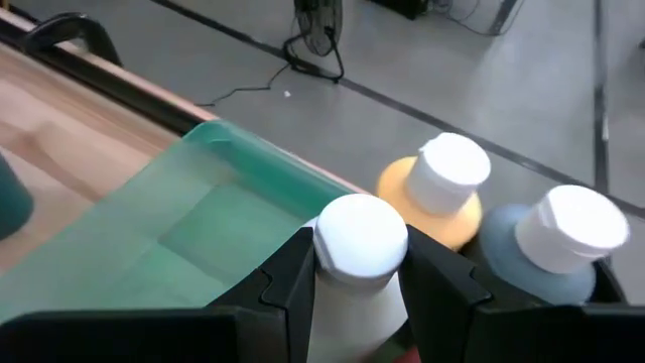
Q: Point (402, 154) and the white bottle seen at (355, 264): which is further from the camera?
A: Point (402, 154).
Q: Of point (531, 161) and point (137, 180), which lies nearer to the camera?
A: Point (137, 180).
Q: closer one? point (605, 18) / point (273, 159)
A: Point (273, 159).
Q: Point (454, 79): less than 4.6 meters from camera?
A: Yes.
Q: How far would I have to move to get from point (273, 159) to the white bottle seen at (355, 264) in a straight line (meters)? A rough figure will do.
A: Around 0.2 meters.
